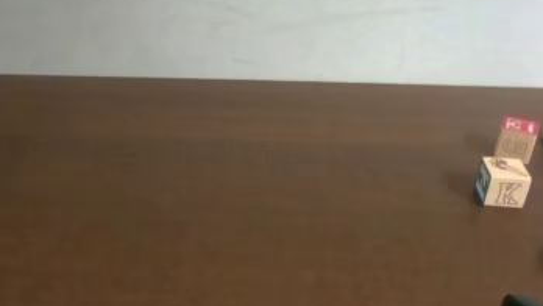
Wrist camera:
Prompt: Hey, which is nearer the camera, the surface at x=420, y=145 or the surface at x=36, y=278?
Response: The surface at x=36, y=278.

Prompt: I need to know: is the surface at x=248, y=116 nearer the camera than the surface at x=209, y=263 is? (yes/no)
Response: No.

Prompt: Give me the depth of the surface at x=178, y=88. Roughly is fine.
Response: 0.60m.

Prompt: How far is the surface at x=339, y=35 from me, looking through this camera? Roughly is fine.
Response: 0.60m.

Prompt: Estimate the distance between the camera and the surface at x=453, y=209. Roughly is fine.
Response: 0.41m.

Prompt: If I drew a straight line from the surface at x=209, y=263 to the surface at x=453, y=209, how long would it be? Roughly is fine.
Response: 0.20m.

